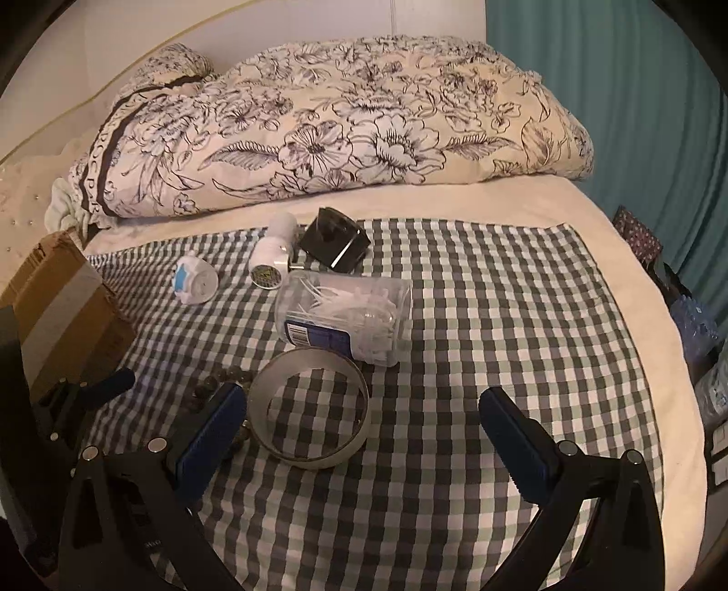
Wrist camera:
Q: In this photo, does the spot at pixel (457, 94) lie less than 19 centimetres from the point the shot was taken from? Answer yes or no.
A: No
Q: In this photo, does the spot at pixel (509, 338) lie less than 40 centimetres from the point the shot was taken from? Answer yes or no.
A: Yes
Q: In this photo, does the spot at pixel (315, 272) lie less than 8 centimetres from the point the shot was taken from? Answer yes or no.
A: No
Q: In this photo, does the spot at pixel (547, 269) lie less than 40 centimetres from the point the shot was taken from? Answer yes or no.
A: Yes
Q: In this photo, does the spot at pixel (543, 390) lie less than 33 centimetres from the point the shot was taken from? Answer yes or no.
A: Yes
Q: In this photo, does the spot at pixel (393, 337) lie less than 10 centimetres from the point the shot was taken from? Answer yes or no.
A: No
